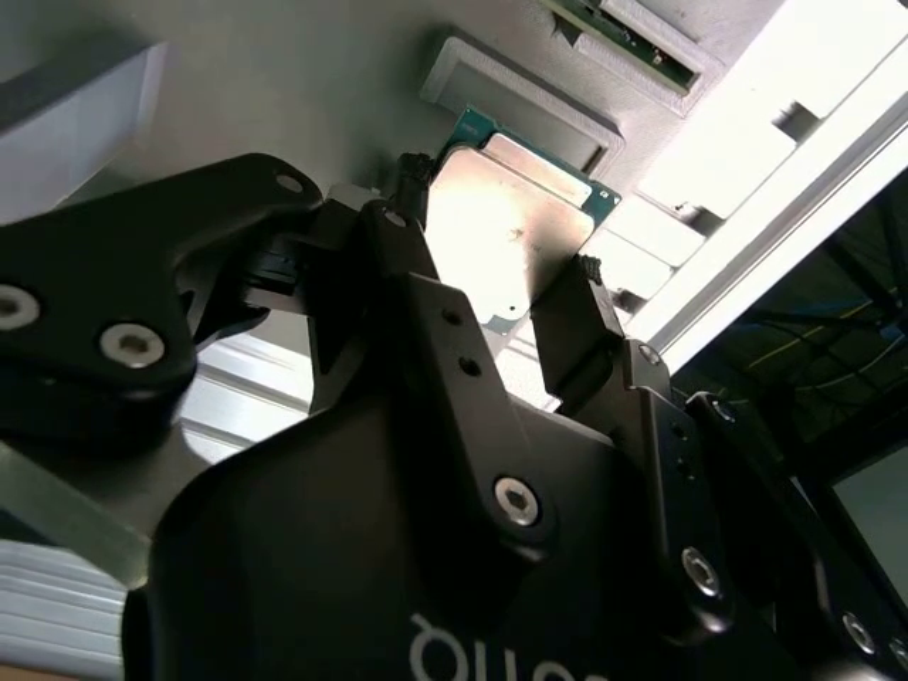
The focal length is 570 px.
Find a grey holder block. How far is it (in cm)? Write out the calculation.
Pixel: (468, 77)
Endpoints: (434, 63), (621, 149)
Apparent span = √((621 − 434)² + (149 − 63)²) = 206 px
Actual span ≈ 5.7 cm
Distance from the camera = focal length × actual span ÷ apparent span = 570 × 5.7 ÷ 206 = 15.8 cm
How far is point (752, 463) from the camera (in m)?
0.109
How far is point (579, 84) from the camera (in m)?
0.159
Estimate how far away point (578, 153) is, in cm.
16.3
